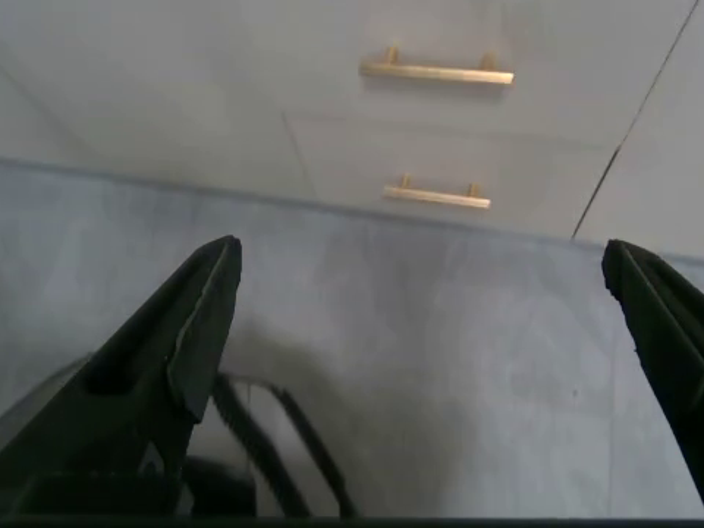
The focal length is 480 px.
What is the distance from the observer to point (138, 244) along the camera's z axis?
92.1 cm

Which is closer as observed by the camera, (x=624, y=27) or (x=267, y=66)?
(x=624, y=27)

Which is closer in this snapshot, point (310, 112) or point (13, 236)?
point (310, 112)

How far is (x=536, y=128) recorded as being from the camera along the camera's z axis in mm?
509

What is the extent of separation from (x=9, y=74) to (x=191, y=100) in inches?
9.99

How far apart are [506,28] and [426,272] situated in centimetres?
44.6

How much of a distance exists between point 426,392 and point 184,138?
0.51m

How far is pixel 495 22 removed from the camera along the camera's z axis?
0.40 metres

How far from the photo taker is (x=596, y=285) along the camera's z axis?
0.74 m

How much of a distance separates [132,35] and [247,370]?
1.611 ft

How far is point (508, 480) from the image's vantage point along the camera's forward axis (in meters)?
0.66

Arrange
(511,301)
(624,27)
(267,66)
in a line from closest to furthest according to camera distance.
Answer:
1. (624,27)
2. (267,66)
3. (511,301)

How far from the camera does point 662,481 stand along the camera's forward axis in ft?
2.02

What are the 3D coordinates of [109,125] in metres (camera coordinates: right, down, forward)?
(-0.349, -0.201, 0.721)

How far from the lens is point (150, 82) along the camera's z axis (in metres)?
0.61

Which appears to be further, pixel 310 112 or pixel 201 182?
pixel 201 182

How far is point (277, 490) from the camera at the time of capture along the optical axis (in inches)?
18.54

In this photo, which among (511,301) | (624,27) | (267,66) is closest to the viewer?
(624,27)

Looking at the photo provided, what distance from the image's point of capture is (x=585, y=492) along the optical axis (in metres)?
0.63

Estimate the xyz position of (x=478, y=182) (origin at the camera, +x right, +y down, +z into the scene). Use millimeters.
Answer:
(169, -108, 626)

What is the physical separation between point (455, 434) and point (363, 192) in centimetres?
38.2

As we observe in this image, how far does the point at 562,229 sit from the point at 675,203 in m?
0.15

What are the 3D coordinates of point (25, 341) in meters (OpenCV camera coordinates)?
(-0.561, 0.133, 0.872)
